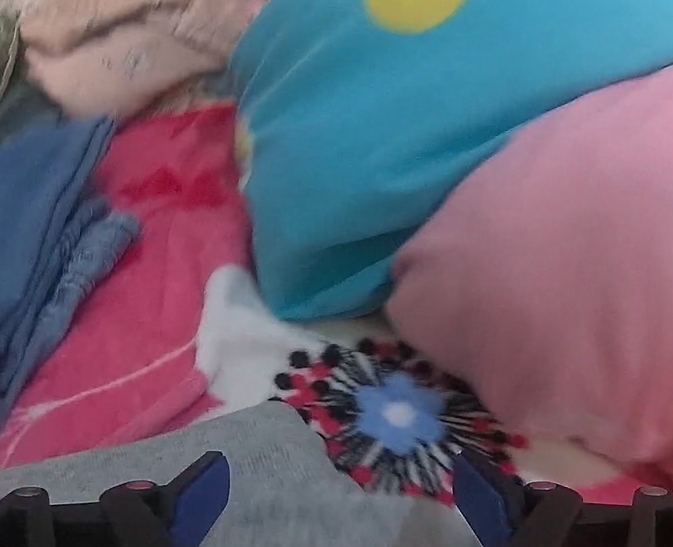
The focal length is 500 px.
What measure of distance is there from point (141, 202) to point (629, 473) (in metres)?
0.347

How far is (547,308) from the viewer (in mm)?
168

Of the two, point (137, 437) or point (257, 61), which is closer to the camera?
point (137, 437)

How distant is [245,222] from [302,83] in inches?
3.84

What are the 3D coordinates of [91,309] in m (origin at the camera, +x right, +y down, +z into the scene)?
(-0.141, 0.017, 0.270)

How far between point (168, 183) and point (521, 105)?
26.3 cm

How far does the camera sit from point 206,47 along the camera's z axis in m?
0.473

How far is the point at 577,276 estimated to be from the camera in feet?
0.530

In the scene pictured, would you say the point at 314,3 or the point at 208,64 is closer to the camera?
the point at 314,3

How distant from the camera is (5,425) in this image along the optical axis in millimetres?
206

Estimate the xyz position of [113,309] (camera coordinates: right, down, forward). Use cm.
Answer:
(-12.7, 1.8, 27.2)

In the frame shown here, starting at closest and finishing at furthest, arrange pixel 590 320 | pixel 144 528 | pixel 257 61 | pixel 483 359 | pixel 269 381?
pixel 144 528
pixel 590 320
pixel 483 359
pixel 269 381
pixel 257 61

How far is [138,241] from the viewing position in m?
0.316

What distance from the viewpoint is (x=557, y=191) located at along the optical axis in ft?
0.551

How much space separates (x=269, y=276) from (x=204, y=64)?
0.313 m

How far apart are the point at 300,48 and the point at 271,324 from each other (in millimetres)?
154

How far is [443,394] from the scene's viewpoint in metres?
0.240

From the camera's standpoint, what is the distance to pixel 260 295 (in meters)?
0.274

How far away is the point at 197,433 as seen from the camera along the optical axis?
0.198 metres

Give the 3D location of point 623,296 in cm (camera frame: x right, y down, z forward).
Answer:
(9.7, 0.5, 15.3)

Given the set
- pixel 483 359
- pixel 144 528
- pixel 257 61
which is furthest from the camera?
pixel 257 61

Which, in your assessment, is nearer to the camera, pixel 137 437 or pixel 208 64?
pixel 137 437
